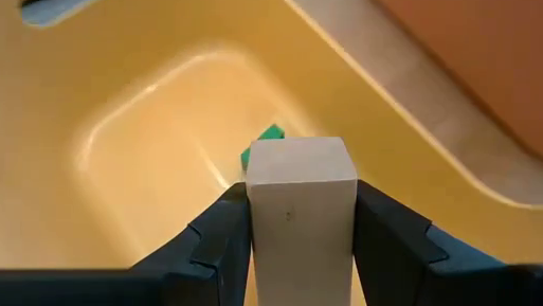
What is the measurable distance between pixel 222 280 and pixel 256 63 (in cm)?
20.8

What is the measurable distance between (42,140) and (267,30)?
15.4cm

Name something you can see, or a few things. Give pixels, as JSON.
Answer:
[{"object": "small green block", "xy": [273, 132]}]

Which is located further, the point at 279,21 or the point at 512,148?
the point at 512,148

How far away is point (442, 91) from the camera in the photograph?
26.0 cm

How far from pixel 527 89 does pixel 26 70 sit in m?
0.28

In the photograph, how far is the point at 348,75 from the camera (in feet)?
0.62

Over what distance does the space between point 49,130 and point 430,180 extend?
0.715ft

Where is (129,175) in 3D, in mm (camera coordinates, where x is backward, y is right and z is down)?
(-227, -95, 15)

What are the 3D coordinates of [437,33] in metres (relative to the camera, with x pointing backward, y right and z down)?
(-0.243, 0.117, -0.085)

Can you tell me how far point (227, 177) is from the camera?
9.07 inches

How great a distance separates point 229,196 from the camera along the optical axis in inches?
3.68

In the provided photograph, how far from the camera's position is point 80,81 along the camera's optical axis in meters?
0.20

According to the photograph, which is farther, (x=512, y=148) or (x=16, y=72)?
(x=512, y=148)

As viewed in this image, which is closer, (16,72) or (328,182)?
(328,182)

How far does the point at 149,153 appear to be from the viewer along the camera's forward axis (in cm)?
23.2

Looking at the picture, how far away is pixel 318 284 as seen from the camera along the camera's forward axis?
0.338 feet

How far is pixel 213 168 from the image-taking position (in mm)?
232
